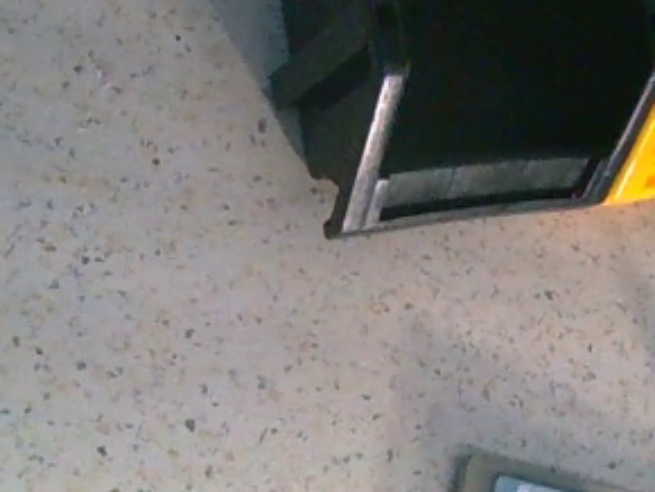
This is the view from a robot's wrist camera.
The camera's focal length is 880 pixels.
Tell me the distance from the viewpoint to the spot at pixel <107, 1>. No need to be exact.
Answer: 30 centimetres
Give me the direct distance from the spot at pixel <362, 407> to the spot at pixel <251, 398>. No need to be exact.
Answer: 4 centimetres
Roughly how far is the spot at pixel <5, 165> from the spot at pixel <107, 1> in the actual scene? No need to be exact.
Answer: 7 centimetres
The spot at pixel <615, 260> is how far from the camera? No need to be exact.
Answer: 38 centimetres
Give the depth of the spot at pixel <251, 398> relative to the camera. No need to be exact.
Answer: 29 centimetres
